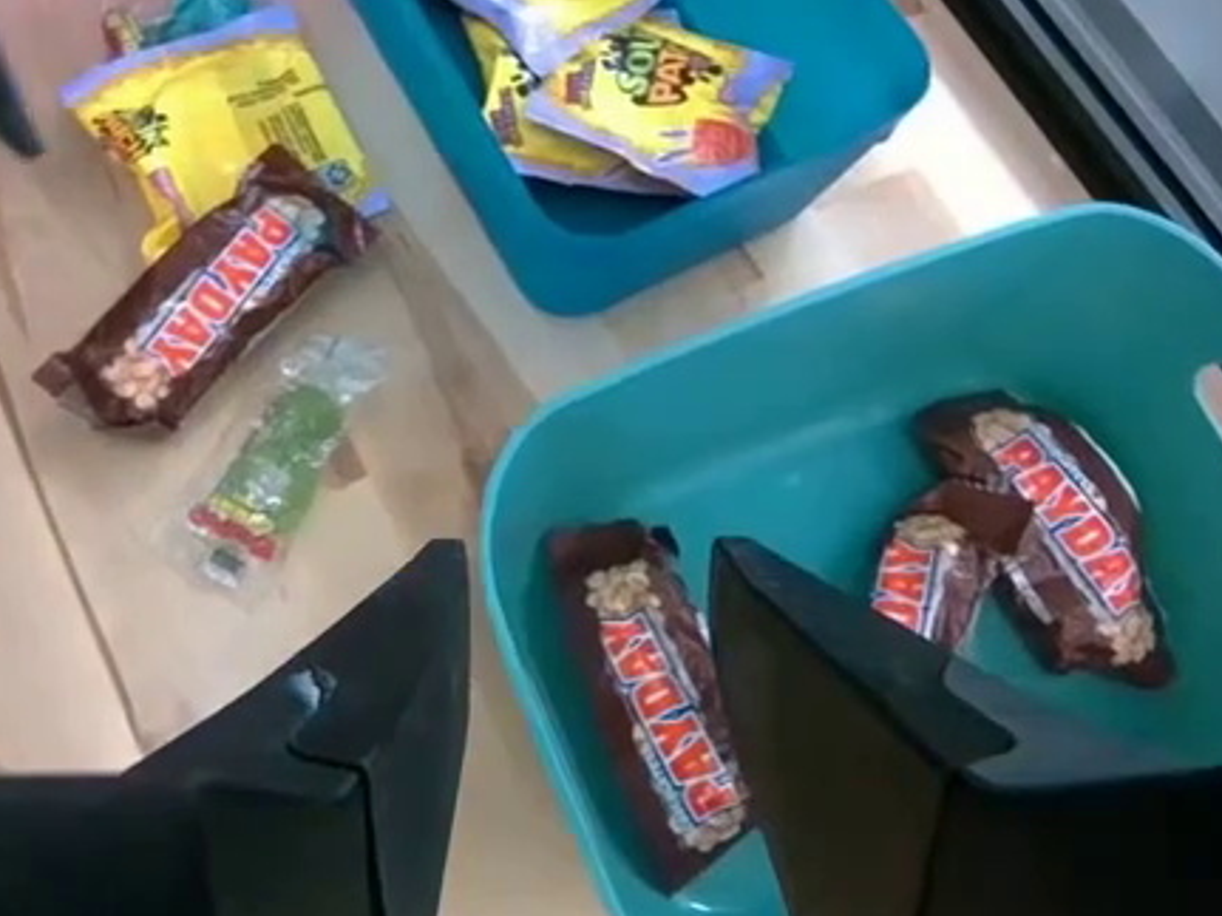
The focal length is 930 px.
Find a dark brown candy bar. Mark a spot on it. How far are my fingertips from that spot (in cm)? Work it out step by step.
Where the fingertips would meet: pixel (616, 590), depth ≈ 10.9 cm
Dark brown candy bar: pixel (633, 630), depth ≈ 24.4 cm
Forward = object depth - fingertip depth = 24.4 - 10.9 = 13.5 cm
Right of the fingertips ≈ 1.8 cm
Down from the fingertips ≈ 3.4 cm
Straight-line distance = sqrt(forward^2 + right^2 + down^2) = sqrt(13.5^2 + 1.8^2 + 3.4^2) = 14.0 cm
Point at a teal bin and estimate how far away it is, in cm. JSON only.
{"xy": [735, 438], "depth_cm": 27.3}
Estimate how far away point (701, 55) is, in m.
0.30
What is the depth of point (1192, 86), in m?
1.42
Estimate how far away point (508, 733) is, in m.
0.26
